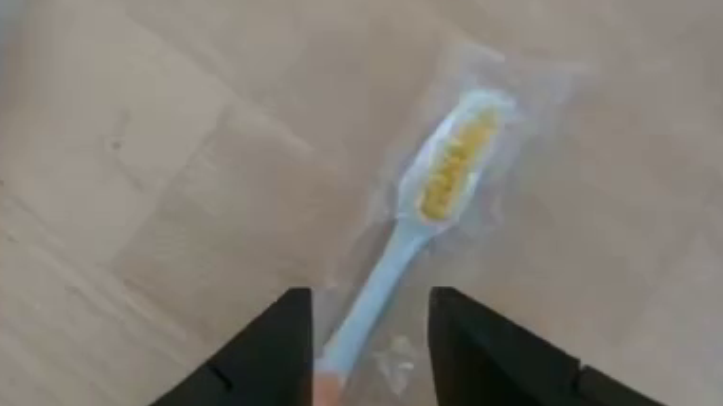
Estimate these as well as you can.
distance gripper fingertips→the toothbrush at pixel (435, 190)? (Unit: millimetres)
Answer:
36
